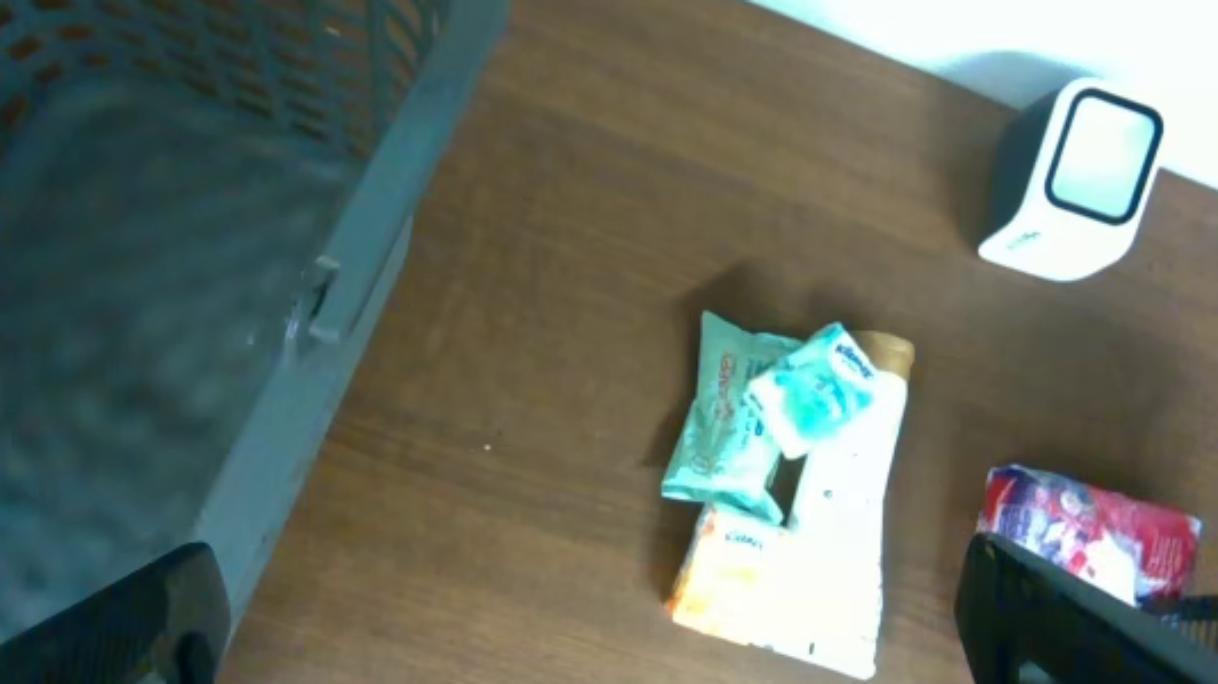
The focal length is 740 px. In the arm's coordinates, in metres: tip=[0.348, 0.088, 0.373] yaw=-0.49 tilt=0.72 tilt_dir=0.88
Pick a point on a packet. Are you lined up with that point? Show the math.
Packet: pixel (724, 461)
Spot straight below the gripper: (485, 520)
Error right in the picture ≈ 0.144 m
Error up in the picture ≈ 0.037 m
Picture right, in the arm's axes = (cos(yaw), sin(yaw)) = (cos(-0.49), sin(-0.49)) = (0.882, -0.471)
Picture up, in the arm's axes = (-sin(yaw), cos(yaw)) = (0.471, 0.882)
Move = error right * picture right + error up * picture up = 0.144 * (0.882, -0.471) + 0.037 * (0.471, 0.882) = (0.144, -0.035) m
Target = tip + move = (0.348, 0.088) + (0.144, -0.035) = (0.492, 0.053) m
Distance to move = sqrt(0.144^2 + (-0.035)^2) = 0.148 m
Lined up (within 0.02 m)? 0.148 >= 0.02, so no
